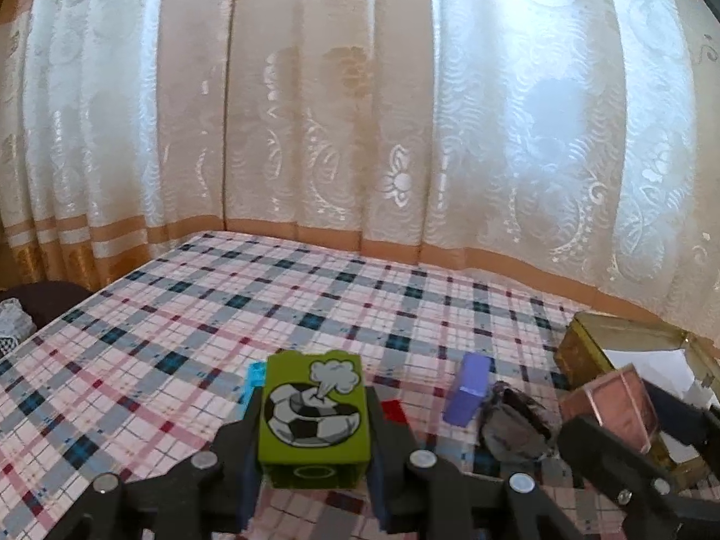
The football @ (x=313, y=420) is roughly 3.1 cm across.
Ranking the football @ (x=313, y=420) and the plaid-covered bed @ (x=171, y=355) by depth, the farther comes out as the plaid-covered bed.
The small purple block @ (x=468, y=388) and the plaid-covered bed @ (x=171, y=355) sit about 23.0 cm from each other.
